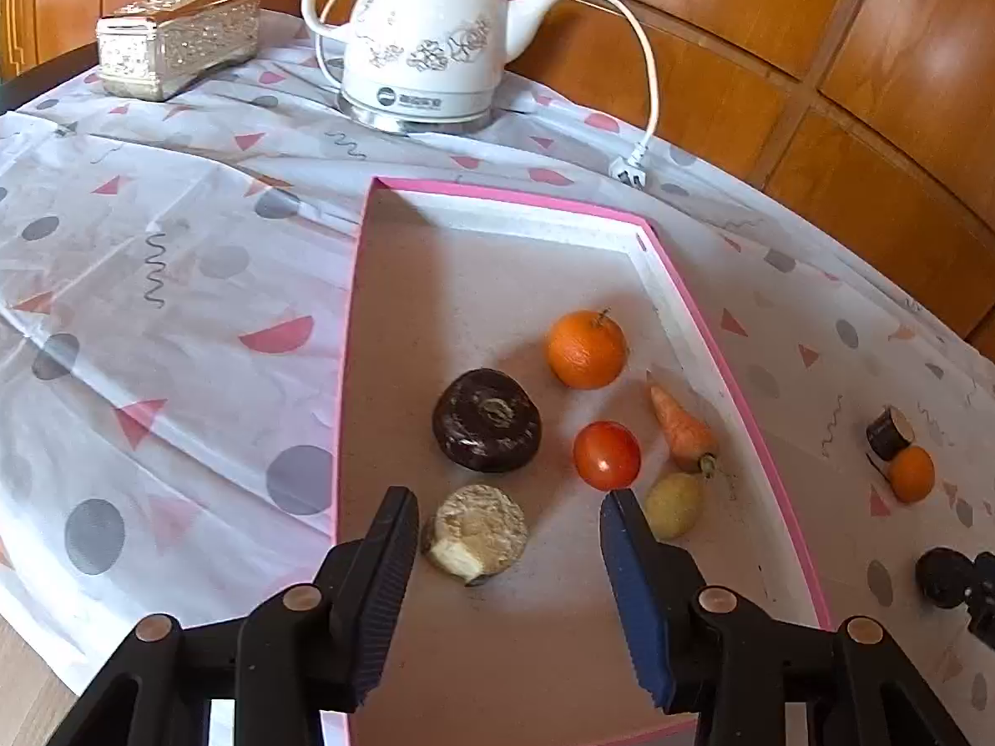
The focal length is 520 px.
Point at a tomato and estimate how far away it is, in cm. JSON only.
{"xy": [605, 452], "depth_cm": 20.5}
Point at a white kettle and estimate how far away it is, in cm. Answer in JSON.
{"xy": [429, 37], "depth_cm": 35.0}
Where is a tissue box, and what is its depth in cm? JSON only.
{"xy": [179, 34], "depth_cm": 35.1}
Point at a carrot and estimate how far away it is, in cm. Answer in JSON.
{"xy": [689, 437], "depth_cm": 22.9}
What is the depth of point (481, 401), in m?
0.205
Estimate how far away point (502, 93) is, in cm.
48.8
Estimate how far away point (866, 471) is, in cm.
29.0
